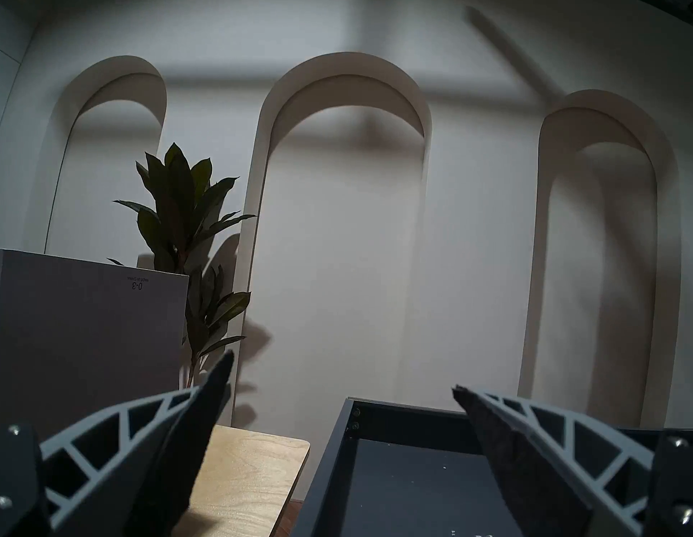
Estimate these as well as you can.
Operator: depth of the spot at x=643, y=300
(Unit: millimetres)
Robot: about 1590 millimetres
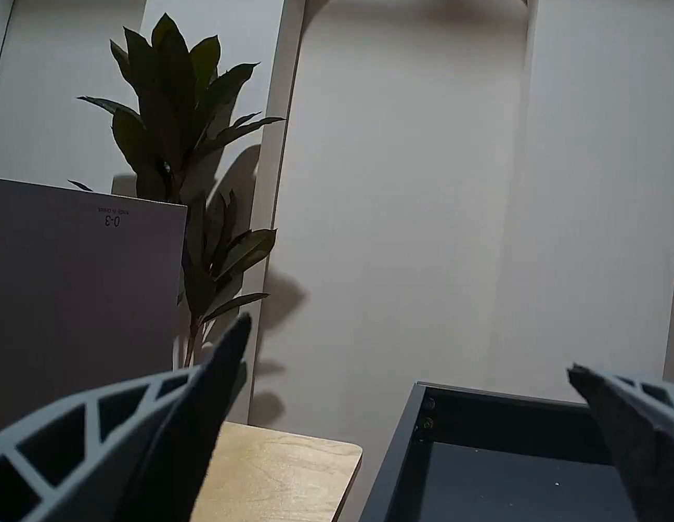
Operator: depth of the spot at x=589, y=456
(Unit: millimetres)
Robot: about 447 millimetres
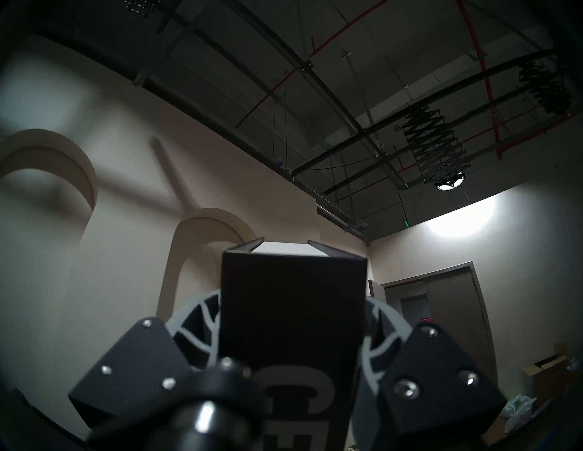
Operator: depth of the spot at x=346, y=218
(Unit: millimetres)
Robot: about 3762 millimetres
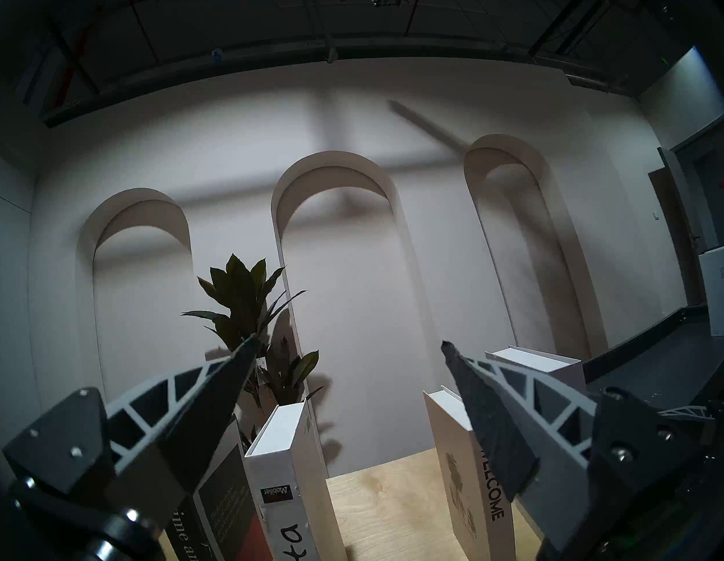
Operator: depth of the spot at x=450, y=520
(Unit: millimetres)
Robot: about 402 millimetres
